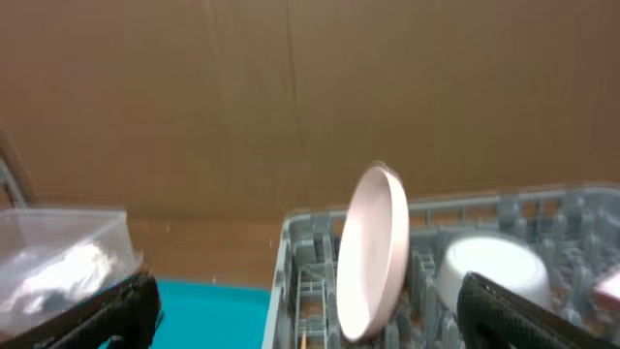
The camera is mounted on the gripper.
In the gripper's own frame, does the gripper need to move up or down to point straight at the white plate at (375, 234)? Move the gripper down.
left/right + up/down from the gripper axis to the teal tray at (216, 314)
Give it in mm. Go 130 millimetres to the left and 294 millimetres down.
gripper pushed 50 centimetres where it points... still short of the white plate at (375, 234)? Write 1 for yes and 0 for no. 0
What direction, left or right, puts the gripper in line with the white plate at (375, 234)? The white plate at (375, 234)? right.
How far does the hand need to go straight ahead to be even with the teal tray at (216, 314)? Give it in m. Estimated 0.246 metres.
